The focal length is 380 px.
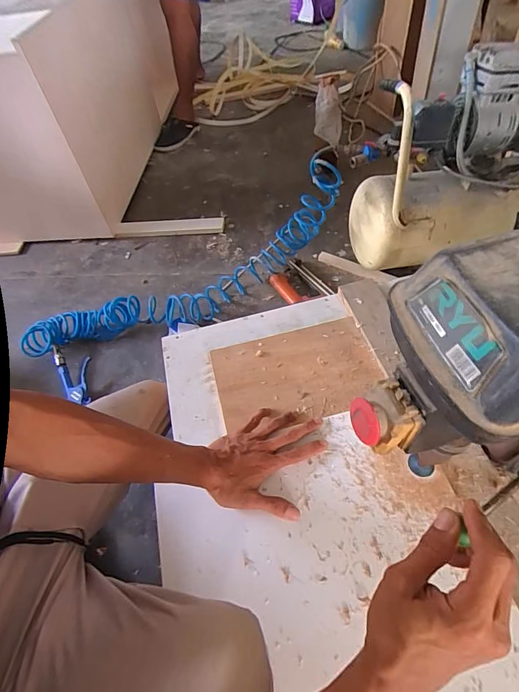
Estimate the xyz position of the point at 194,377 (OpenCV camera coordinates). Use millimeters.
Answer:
(-116, 56, 675)

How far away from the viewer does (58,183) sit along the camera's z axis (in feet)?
4.08

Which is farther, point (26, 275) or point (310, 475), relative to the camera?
point (26, 275)

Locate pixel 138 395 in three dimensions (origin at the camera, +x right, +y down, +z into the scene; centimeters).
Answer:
(-22.4, 9.2, 70.2)

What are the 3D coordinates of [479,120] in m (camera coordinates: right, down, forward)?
(0.457, -0.468, 0.785)

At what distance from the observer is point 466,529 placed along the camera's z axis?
285mm

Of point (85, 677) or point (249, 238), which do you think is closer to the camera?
point (85, 677)

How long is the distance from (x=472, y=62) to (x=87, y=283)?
1.11 meters

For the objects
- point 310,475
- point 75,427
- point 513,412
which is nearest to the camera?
point 513,412

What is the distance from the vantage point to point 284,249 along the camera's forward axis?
3.590ft

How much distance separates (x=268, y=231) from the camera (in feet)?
4.05

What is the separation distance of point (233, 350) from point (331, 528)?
337 mm

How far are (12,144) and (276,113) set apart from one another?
1078mm

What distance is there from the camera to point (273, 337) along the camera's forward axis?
0.70 meters

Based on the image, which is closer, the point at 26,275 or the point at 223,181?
the point at 26,275

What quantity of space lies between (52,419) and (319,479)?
1.127ft

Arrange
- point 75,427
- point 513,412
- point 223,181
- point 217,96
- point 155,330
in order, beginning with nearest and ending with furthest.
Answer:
1. point 513,412
2. point 75,427
3. point 155,330
4. point 223,181
5. point 217,96

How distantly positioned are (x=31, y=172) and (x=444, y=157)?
3.971 feet

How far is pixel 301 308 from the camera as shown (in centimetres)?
75.1

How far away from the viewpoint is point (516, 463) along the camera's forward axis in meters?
0.50

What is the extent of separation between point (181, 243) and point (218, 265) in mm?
182

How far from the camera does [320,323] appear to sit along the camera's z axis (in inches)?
27.97

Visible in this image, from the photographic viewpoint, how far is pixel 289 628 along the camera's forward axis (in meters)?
0.43
